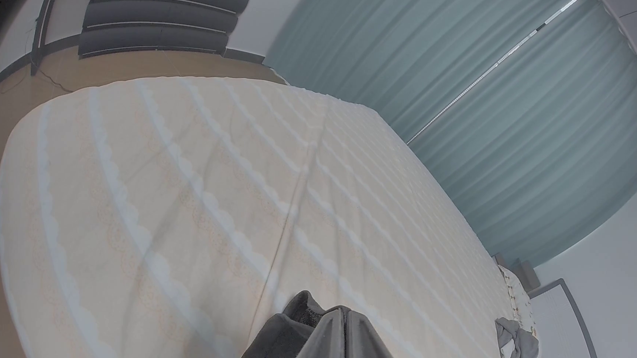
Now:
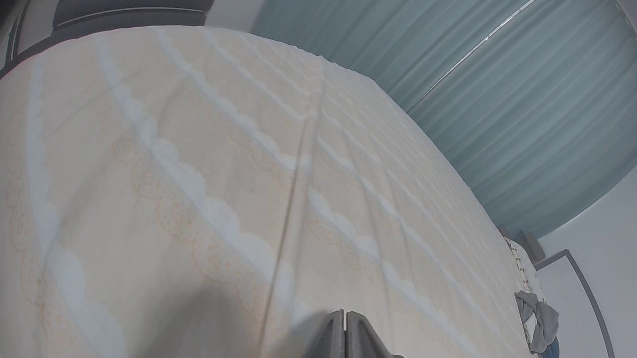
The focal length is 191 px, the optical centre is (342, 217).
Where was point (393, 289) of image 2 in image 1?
[345, 296]
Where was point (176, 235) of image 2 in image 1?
[219, 251]
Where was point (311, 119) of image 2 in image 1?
[305, 170]
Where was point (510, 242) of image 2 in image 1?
[503, 270]
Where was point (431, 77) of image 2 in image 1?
[433, 109]
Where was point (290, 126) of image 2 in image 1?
[288, 178]
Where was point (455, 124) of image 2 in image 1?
[454, 155]
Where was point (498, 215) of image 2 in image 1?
[494, 243]
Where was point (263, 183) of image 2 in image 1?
[267, 223]
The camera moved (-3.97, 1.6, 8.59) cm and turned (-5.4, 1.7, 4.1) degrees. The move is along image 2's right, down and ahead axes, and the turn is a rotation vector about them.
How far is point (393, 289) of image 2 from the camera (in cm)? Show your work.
Match in image 1: (345, 296)
Lens distortion: small
With the camera's turn undone = (345, 296) rotated by (5.4, -1.7, -4.1) degrees = (344, 275)
Parallax in x = 344 − 393 = -49 px
Pixels from centre = 344 − 342 = 2 px
Depth = (focal length × move right − pixels from centre × move ahead) / parallax = (191 × (-3.97) − 2 × 8.59) / (-49) = (-758.27 − 17.18) / (-49) = -775.45 / (-49) = 15.8 cm
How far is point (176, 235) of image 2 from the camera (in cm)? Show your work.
Match in image 1: (219, 251)
Lens distortion: too large to triangulate
Depth by eye ≈ 7.3 cm
